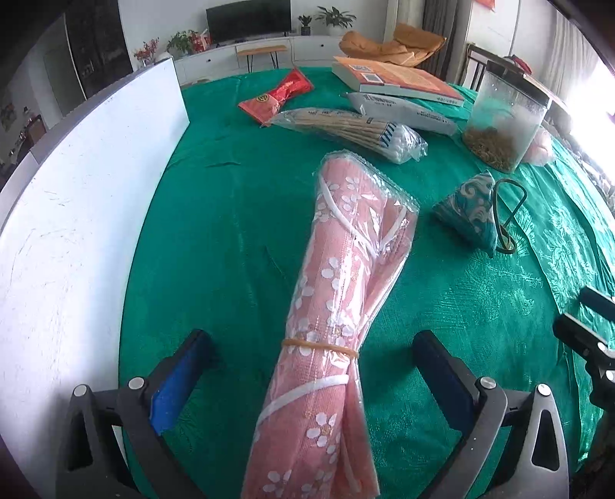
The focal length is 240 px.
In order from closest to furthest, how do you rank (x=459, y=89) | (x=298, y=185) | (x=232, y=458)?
(x=232, y=458) → (x=298, y=185) → (x=459, y=89)

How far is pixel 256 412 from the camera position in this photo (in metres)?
0.098

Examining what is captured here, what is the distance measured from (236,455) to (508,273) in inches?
8.29

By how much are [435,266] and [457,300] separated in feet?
0.087

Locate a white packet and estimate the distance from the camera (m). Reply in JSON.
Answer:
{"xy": [399, 111], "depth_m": 0.195}

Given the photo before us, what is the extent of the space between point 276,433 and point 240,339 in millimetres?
59

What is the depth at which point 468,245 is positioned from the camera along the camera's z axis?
14.4 centimetres

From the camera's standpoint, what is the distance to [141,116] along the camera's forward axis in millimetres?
134

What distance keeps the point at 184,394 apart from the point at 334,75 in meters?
0.479

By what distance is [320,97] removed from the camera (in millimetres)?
266

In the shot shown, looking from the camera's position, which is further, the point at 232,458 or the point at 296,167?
the point at 296,167

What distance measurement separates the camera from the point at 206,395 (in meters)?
0.101

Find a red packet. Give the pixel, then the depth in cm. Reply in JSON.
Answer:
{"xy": [277, 98], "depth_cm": 21.8}

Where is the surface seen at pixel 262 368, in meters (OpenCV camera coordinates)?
(-0.024, 0.052, 0.109)

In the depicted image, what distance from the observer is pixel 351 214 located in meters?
0.108

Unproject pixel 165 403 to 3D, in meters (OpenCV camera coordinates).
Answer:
(-0.052, 0.050, 0.063)

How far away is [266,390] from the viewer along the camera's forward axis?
0.104m

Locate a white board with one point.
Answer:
(77, 214)

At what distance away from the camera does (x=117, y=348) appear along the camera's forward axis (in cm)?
10.6

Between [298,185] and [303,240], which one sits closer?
[303,240]

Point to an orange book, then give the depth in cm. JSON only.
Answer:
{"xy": [399, 78], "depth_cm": 28.0}
